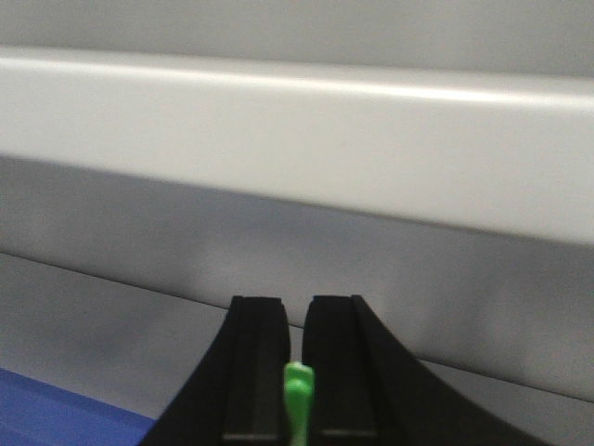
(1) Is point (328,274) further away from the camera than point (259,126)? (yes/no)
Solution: yes
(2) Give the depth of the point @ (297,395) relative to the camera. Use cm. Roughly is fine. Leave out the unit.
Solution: 8
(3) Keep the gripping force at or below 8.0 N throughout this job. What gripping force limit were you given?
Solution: 8.0 N
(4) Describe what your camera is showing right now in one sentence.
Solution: Two black gripper fingers with a small rounded green object between them point toward a grey surface crossed by a wide white bar, with a strip of blue at the lower left.
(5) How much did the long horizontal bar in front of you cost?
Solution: I can't tell its price from a photo.
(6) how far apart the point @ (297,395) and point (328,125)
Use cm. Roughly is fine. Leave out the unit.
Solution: 5
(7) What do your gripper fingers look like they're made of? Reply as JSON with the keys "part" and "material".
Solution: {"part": "gripper fingers", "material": "plastic or rubber"}
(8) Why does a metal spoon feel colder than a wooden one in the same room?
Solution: Metal conducts heat away from your hand faster than wood does.
